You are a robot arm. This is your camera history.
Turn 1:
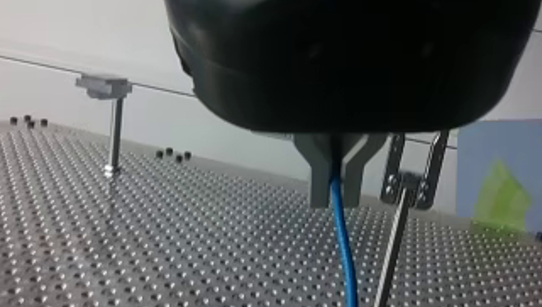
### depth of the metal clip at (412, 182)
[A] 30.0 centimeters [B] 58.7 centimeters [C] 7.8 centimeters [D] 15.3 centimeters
A

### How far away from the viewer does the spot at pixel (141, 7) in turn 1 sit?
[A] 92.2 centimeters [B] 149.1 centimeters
B

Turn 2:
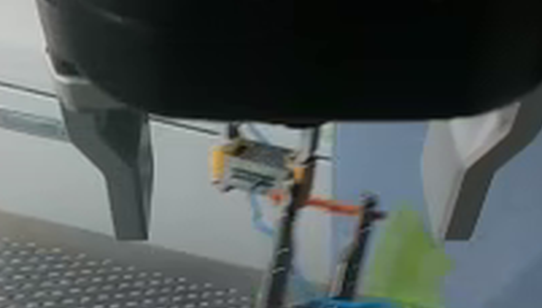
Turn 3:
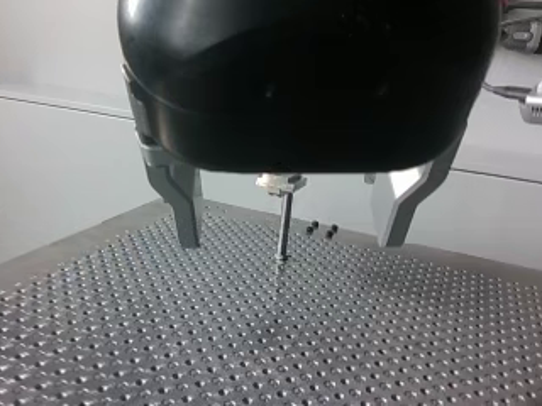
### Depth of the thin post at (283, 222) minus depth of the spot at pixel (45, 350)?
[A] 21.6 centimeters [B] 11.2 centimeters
A

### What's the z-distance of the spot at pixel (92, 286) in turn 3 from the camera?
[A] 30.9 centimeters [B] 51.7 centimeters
B

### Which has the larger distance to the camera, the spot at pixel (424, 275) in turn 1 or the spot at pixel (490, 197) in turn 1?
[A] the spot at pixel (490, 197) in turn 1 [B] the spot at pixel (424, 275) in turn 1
A

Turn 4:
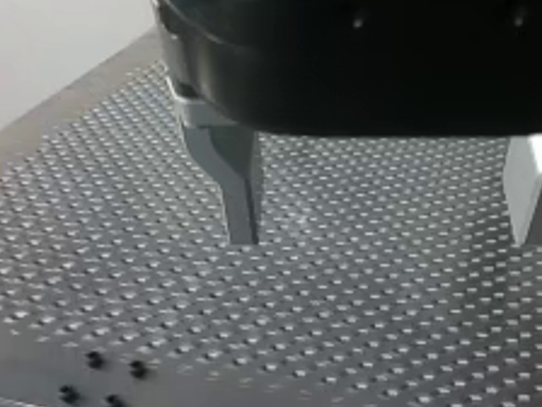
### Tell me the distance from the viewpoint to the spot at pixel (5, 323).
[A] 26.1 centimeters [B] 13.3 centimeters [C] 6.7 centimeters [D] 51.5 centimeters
D

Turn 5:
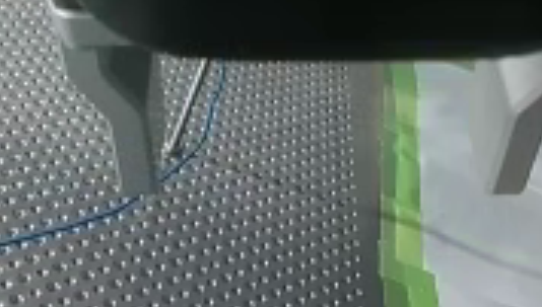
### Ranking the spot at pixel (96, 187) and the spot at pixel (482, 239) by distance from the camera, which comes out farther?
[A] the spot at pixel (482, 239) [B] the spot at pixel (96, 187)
A

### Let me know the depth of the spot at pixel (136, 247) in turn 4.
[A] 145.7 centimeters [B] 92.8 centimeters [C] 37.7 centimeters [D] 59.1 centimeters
D

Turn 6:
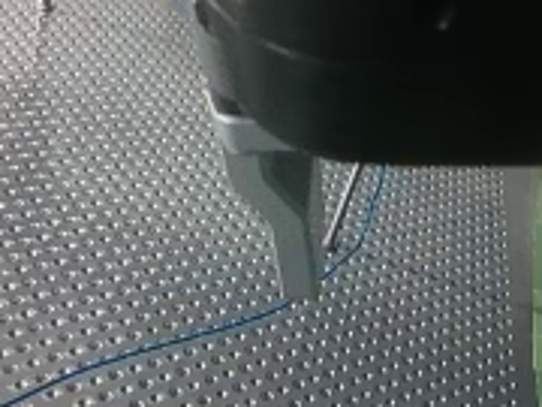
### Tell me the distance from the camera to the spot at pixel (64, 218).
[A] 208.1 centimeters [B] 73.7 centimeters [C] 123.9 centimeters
B

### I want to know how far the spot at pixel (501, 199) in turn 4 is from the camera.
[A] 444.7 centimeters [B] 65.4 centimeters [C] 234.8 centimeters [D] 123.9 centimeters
B

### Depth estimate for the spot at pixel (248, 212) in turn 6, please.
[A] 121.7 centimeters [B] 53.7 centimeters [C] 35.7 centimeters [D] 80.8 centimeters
D

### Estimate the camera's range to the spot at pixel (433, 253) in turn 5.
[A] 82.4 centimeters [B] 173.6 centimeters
A

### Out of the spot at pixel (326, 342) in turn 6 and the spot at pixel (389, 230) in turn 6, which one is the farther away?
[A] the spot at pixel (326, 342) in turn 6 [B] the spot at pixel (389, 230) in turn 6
B

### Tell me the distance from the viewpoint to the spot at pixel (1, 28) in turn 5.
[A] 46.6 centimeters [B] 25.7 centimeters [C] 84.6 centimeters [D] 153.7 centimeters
C

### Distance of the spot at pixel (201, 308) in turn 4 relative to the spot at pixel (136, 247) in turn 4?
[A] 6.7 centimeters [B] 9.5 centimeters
B

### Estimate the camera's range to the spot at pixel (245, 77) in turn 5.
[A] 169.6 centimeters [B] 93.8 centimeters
B

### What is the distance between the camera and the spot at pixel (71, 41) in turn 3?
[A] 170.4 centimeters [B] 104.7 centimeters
A

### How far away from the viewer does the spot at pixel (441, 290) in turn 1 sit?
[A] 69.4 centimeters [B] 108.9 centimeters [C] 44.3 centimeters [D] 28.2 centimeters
C

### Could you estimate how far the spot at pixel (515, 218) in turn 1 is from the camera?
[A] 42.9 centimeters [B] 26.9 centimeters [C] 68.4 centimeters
C

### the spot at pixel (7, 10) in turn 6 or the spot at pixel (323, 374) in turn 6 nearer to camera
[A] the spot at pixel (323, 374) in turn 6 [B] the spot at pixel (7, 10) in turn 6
A

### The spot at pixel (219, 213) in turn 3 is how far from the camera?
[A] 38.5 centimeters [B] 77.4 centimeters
B

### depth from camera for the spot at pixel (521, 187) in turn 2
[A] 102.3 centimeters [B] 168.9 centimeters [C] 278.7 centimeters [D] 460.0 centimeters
A

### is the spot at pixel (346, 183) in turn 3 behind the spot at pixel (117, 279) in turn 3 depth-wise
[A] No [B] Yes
B

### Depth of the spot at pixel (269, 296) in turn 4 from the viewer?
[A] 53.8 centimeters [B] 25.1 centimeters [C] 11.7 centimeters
A

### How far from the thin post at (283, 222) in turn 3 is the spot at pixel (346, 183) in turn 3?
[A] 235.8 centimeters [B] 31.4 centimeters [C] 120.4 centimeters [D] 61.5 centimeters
D

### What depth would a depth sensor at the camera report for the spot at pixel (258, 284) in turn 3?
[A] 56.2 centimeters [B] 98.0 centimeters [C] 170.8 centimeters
A

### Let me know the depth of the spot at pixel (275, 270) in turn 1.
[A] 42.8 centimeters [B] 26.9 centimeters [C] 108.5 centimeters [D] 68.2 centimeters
A

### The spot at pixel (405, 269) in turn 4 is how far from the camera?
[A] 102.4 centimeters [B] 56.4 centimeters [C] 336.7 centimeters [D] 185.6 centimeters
B

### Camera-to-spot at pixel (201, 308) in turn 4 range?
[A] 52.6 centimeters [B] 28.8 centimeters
A

